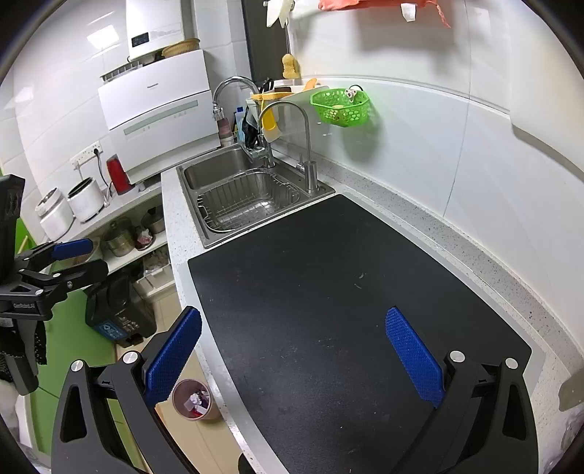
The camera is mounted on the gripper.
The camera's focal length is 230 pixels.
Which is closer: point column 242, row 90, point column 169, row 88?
Point column 169, row 88.

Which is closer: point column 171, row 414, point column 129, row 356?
Point column 129, row 356.

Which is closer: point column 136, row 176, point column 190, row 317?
Point column 190, row 317.

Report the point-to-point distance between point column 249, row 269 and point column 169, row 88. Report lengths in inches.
38.5 in.

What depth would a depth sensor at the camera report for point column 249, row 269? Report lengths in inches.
17.8 in.

